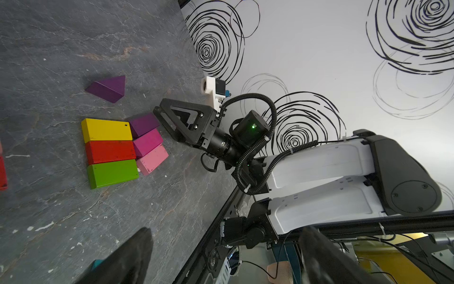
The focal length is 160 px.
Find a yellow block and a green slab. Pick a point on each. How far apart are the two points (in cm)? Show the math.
Yellow block: at (98, 129), depth ≈ 22.5 cm
Green slab: at (106, 174), depth ≈ 21.7 cm
Offset in the image plane ≈ 6.0 cm
Depth offset = 22.5 - 21.7 = 0.8 cm
Straight-line distance = √(offset in the image plane² + depth offset²) = √(6.0² + 0.8²) = 6.1 cm
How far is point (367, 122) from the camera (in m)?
0.529
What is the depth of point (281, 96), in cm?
60.7
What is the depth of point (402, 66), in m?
0.474
